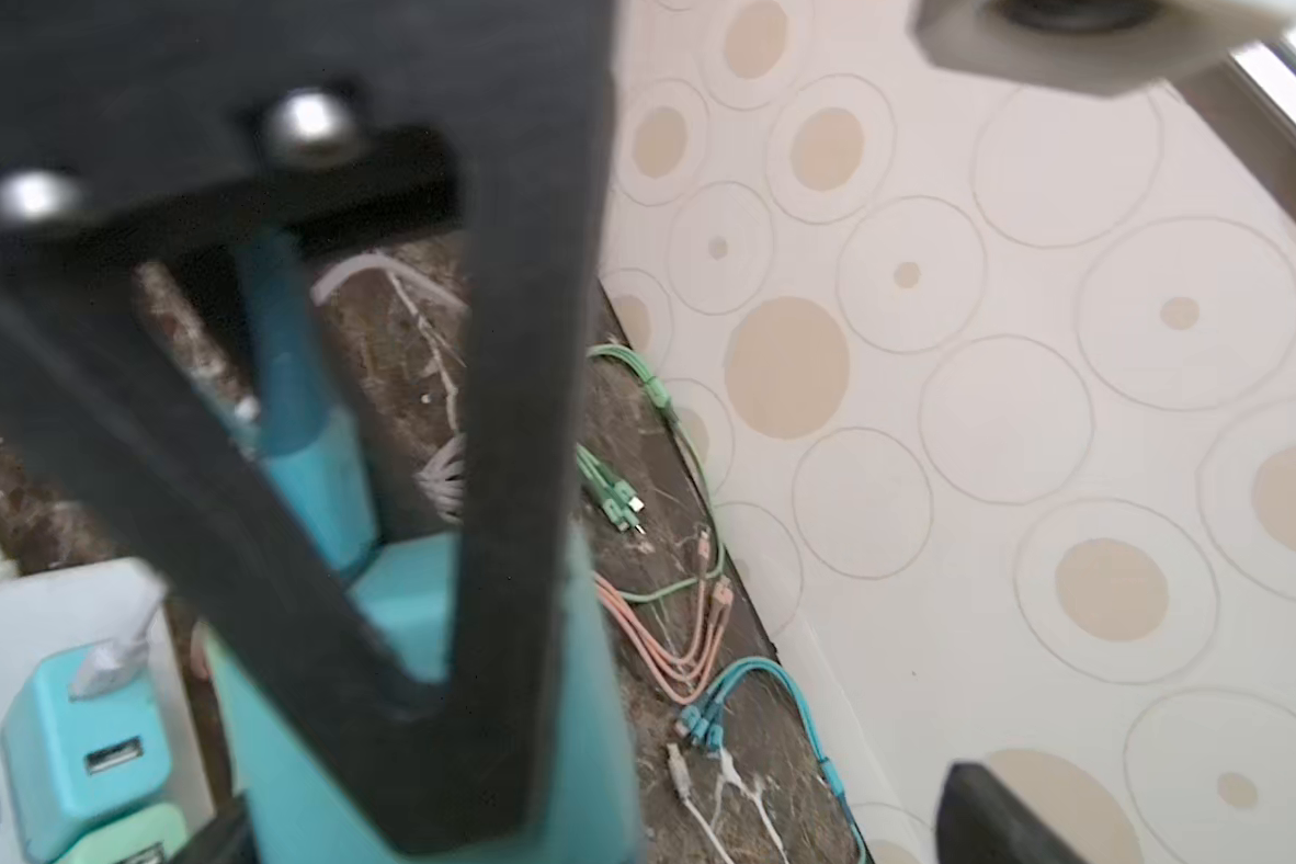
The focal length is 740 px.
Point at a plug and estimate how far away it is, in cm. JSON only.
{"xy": [90, 761], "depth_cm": 18.7}
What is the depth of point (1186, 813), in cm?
42.1
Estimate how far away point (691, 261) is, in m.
0.635
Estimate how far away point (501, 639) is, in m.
0.069
